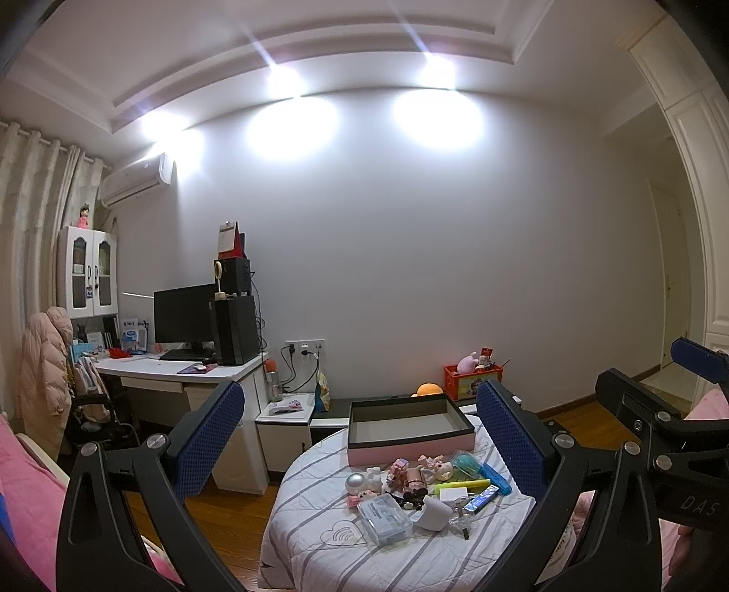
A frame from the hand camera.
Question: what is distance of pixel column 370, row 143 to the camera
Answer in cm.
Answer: It's 167.8 centimeters away.

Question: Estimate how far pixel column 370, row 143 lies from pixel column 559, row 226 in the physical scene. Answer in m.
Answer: I'd say 1.508 meters.

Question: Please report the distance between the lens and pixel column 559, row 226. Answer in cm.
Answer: Roughly 165.4 centimeters.

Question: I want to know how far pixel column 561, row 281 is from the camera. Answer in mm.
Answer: Looks like 1663 millimeters.

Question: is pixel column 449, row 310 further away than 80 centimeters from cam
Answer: Yes

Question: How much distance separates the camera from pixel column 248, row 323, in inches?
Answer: Maybe 60.3 inches.

